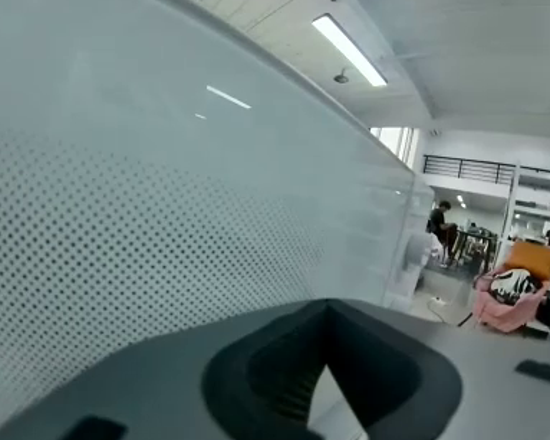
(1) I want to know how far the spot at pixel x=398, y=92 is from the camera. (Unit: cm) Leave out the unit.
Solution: 255.5
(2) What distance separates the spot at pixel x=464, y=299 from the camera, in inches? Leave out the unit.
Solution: 81.8
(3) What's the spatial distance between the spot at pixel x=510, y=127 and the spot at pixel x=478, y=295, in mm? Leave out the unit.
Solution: 2437
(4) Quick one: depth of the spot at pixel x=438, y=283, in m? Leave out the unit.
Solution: 2.496
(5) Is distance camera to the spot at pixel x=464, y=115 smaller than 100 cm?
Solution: no
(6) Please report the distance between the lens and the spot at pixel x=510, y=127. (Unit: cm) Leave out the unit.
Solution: 171.7
